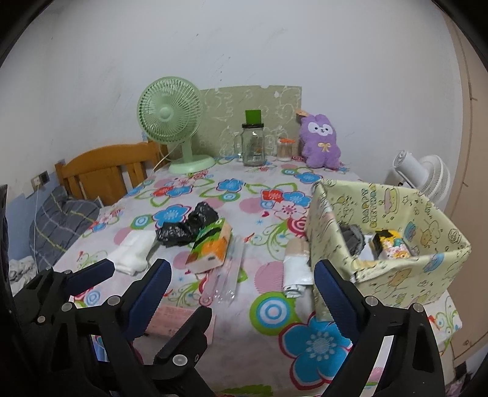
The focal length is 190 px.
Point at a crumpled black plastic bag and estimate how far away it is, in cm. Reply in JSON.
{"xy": [186, 229], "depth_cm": 28.9}
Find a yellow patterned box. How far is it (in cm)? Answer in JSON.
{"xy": [396, 275], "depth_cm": 10.7}
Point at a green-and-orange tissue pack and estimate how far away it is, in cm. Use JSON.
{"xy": [210, 247], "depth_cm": 21.9}
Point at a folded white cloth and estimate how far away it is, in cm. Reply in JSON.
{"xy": [134, 253], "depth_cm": 23.7}
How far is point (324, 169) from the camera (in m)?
0.566
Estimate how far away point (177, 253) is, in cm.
27.4
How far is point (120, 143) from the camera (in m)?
0.731
